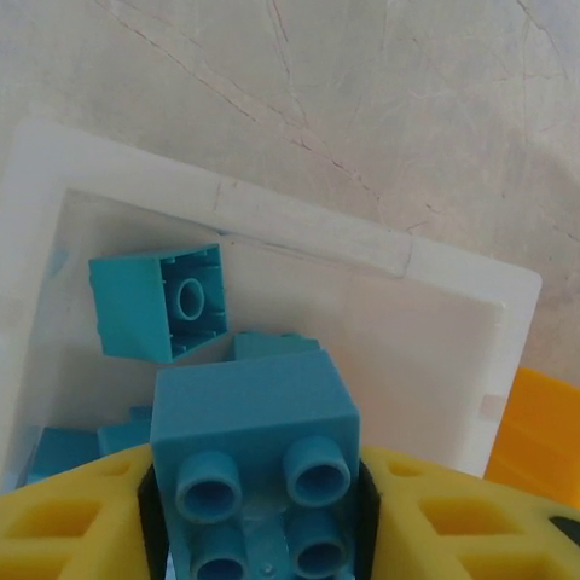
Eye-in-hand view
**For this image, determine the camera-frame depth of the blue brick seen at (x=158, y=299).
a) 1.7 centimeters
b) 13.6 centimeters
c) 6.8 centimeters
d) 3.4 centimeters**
b)

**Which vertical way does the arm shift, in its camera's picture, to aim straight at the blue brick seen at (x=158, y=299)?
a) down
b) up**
b)

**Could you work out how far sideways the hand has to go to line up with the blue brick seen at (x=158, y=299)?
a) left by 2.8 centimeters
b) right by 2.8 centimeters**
a)

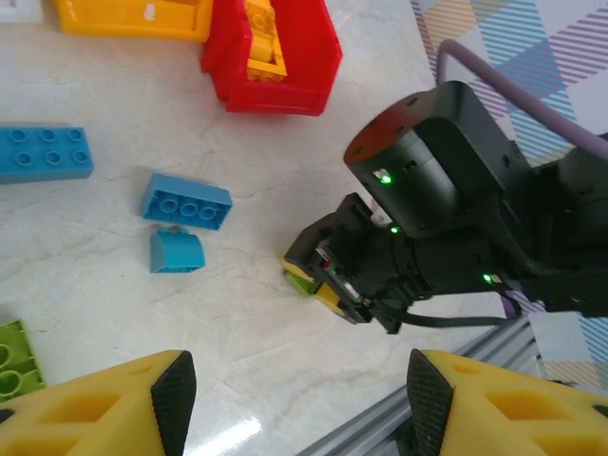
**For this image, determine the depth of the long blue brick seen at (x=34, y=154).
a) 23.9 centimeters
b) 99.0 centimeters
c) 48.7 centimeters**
a)

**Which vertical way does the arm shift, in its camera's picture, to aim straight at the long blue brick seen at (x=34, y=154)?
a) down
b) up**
b)

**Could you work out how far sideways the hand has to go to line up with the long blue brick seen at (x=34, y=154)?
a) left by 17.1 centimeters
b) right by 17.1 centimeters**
a)

